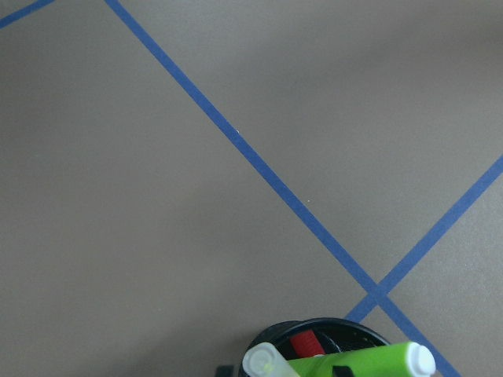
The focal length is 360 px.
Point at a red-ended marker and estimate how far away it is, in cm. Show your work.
Pixel: (306, 345)
Edge pixels: (296, 352), (318, 340)
Apparent size = sqrt((318 - 296)^2 + (352 - 340)^2) = 25 px
Real size ≈ 1.7 cm
Distance from the camera = focal length * real size / apparent size = 360 * 1.7 / 25 = 24.5 cm
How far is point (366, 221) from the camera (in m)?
0.29
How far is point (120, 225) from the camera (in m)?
0.28
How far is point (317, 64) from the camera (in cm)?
34.1
